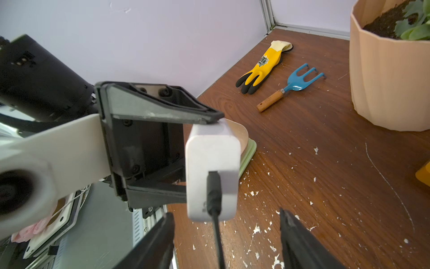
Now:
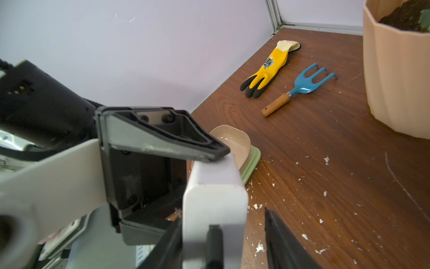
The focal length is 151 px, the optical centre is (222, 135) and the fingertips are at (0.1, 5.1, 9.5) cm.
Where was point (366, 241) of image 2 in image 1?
[349, 217]
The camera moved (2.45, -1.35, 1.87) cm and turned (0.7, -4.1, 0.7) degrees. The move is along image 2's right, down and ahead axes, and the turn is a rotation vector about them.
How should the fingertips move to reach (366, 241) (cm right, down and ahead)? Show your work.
In image 1: (349, 217)
Lens distortion: small
Corrected for the turn = (349, 217) rotated by (-0.7, 4.1, -0.7) degrees = (371, 223)
Disparity in y = 223 - 241 = -18 px
Pixels from centre = 223 - 135 = 88 px
Depth = (focal length × move down - pixels from centre × move ahead) / disparity = (151 × (-1.35) - 88 × 1.87) / (-18) = (-203.85 - 164.56) / (-18) = -368.41 / (-18) = 20.5 cm
Right of the camera ≈ 19.7 cm
Down from the camera ≈ 13.5 cm
From the fingertips = (right, down, depth) - fingertips = (19.7, 13.5, 20.5) - (0.1, 5.1, 9.5) = (19.6, 8.4, 11.0) cm
Is that point where the fingertips would close? no
